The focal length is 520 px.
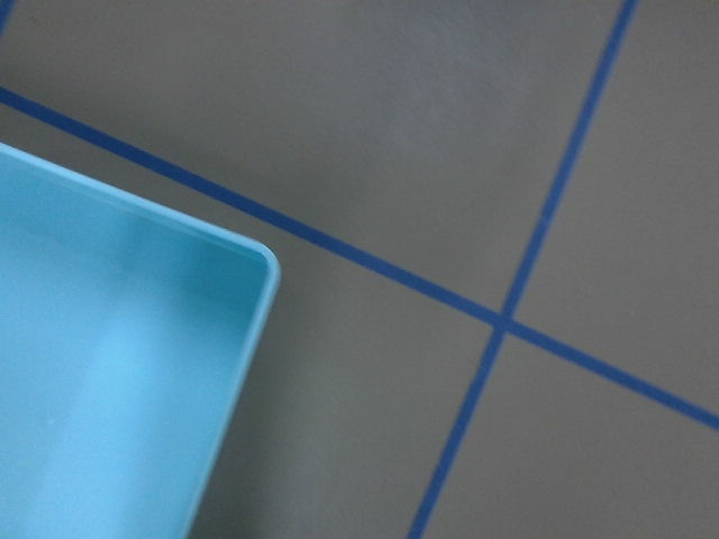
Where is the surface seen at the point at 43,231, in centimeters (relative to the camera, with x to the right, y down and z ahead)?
(-21.7, -2.5, 35.5)

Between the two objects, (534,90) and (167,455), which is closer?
(167,455)

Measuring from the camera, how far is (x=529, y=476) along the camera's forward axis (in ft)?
1.265

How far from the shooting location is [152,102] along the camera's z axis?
1.203ft

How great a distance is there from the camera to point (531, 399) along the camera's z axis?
15.18 inches

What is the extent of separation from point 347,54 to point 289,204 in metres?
0.118

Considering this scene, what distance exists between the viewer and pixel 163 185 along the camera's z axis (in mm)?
368

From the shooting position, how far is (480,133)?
0.383 meters

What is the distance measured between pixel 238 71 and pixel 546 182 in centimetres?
23.9

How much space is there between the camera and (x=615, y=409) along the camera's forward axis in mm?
390

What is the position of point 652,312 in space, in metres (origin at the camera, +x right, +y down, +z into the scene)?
(0.222, 0.034, 0.392)

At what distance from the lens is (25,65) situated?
360mm

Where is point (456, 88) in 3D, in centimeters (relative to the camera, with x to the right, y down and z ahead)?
(7.2, -13.3, 38.2)

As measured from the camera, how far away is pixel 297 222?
0.374 m

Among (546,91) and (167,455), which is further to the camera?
(546,91)

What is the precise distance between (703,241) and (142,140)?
0.424 metres

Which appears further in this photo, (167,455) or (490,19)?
(490,19)

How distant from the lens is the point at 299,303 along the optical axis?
0.374 meters

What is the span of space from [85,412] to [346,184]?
24.1cm

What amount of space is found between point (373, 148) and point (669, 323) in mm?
260

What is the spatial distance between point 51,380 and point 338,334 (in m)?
0.200
